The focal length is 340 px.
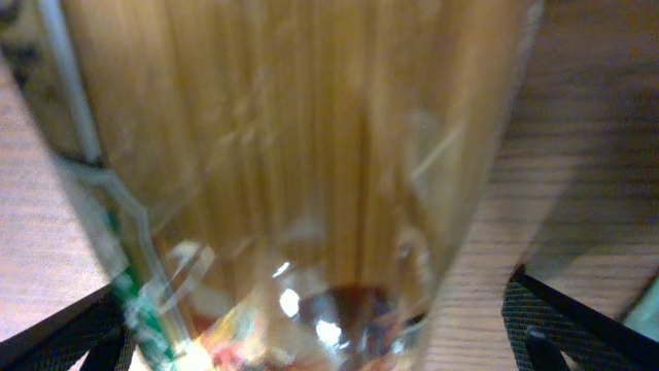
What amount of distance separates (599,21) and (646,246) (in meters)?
0.061

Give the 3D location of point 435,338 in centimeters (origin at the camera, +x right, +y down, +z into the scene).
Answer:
(3.7, 5.3, 11.4)

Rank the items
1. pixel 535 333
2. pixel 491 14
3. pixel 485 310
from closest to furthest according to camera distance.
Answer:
pixel 491 14, pixel 535 333, pixel 485 310

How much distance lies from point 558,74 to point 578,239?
1.81 inches

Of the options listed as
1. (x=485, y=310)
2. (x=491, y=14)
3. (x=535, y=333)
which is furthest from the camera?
(x=485, y=310)

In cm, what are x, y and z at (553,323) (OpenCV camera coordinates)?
(5.1, 3.1, 7.4)

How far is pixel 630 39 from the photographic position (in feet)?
0.201

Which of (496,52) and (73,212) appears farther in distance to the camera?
(73,212)

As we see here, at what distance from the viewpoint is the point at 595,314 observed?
69 millimetres

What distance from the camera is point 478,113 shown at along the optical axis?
7.1 cm

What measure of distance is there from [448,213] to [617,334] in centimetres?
3.9

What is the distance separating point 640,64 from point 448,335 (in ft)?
0.297

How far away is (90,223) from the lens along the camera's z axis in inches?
3.92

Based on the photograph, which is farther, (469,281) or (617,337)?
(469,281)

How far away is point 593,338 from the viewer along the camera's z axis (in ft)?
0.208

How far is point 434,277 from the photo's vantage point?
0.098m

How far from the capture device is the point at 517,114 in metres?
0.071

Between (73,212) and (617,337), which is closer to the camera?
(617,337)

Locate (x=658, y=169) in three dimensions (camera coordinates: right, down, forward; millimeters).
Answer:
(74, -3, 74)

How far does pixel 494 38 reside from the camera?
6.3 centimetres

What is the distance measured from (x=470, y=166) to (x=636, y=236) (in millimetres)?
49

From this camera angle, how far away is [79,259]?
0.109 m

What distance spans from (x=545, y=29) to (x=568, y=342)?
0.210 ft
